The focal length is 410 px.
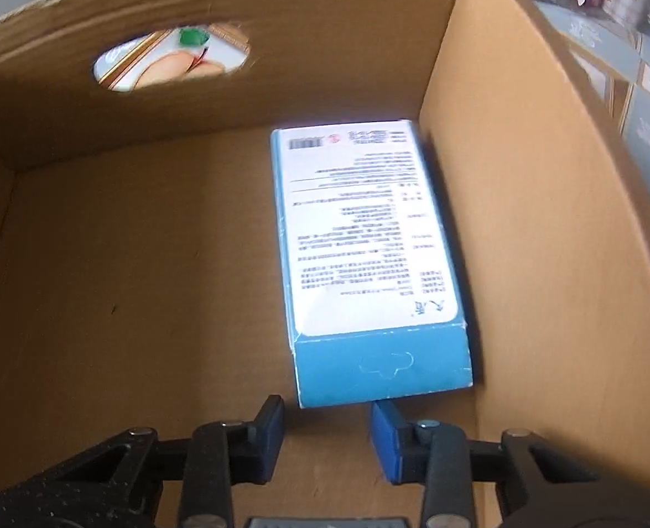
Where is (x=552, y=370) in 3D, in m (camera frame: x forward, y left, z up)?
(0.109, -0.069, -0.031)

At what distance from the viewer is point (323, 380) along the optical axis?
149mm

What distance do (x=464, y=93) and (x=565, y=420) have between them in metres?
0.132

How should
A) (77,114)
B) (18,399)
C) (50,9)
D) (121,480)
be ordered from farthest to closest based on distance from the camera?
(77,114) → (18,399) → (50,9) → (121,480)

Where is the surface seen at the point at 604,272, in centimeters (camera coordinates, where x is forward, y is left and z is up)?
(8.7, -7.0, 0.0)

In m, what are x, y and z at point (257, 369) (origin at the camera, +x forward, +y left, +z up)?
(0.177, 0.030, -0.046)

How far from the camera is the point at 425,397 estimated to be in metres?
0.156

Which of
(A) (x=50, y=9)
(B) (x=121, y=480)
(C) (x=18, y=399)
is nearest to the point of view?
(B) (x=121, y=480)

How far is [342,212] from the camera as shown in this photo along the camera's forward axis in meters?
0.175

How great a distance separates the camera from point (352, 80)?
0.667 ft

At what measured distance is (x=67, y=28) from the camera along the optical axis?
148mm

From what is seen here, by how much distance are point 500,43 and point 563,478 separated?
0.465ft

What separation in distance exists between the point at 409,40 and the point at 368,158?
6.6 cm

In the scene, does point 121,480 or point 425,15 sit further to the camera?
point 425,15

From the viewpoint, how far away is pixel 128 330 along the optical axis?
18.4cm

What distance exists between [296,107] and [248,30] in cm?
5.5

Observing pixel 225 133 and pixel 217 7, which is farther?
pixel 225 133

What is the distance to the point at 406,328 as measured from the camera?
0.155 metres

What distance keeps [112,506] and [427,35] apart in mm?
216

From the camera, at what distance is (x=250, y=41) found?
7.02 inches

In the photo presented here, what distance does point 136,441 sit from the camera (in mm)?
84

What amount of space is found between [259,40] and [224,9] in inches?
0.94

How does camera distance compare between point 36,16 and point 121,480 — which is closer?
point 121,480
